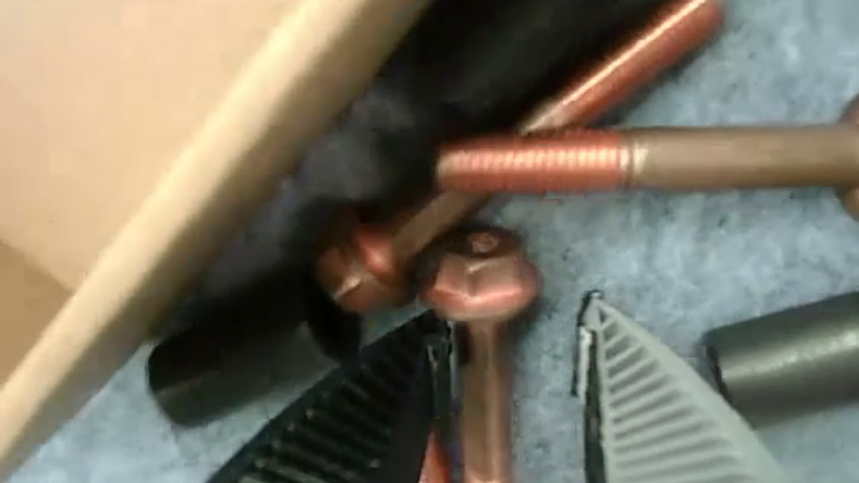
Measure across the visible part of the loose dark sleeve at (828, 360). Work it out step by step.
Real span ≈ 1.7 cm
Opposite edges: (813, 301), (840, 403)
Span in the image = √((840 - 813)² + (403 - 301)²) = 106 px
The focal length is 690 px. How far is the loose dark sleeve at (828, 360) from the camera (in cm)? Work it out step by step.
Distance = focal length · real span / span in the image = 690 · 1.7 / 106 = 11.1 cm
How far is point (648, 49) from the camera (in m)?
0.106
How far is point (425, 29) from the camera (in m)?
0.105
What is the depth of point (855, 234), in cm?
11.9
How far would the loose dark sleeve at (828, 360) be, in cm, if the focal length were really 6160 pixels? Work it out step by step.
Distance = focal length · real span / span in the image = 6160 · 1.7 / 106 = 98.8 cm
